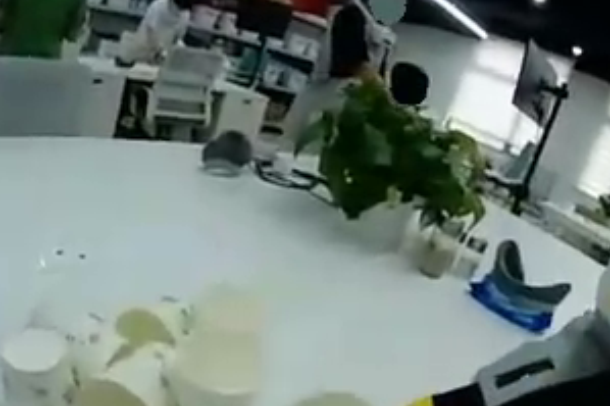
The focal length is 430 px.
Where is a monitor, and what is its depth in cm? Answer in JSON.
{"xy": [539, 82], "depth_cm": 198.9}
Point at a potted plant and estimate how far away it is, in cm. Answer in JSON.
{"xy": [388, 166], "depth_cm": 76.4}
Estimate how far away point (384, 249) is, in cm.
90.1
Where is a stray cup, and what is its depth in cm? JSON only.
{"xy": [121, 400], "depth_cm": 26.5}
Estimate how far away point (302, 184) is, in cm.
110.7
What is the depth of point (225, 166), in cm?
96.9
